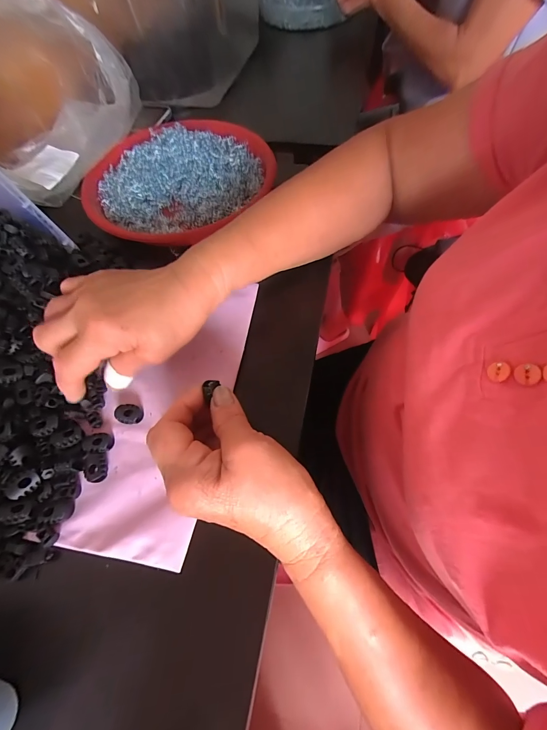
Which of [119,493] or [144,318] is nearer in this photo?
[144,318]

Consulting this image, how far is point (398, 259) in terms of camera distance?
685 mm

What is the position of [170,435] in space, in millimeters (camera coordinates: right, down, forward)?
(-62, 43, 201)

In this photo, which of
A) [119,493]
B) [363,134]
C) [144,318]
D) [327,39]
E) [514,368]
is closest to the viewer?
[514,368]

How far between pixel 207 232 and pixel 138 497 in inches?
10.97

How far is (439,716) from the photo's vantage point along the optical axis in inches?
6.67

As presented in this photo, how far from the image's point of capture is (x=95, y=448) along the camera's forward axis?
26.8 cm

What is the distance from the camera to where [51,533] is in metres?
0.24

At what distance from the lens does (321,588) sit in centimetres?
18.0

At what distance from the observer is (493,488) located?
0.509 ft

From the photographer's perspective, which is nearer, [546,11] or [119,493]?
[119,493]

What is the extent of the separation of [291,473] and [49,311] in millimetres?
225

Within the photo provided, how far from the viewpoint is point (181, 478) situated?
18.1 centimetres

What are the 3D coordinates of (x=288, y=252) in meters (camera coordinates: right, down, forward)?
(0.016, -0.101, 0.279)

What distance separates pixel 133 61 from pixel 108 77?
77 millimetres

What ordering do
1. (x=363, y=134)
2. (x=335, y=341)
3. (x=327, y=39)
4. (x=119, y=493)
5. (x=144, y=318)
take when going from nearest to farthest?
(x=144, y=318)
(x=119, y=493)
(x=363, y=134)
(x=327, y=39)
(x=335, y=341)

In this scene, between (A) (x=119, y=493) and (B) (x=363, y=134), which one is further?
(B) (x=363, y=134)

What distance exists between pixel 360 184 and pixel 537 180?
13.1 cm

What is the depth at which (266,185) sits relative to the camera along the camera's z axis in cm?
39.9

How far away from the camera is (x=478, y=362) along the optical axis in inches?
7.20

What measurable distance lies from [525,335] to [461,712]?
222 mm

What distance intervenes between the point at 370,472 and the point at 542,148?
0.29 metres

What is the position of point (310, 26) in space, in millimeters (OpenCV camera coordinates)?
(82, -694, 635)
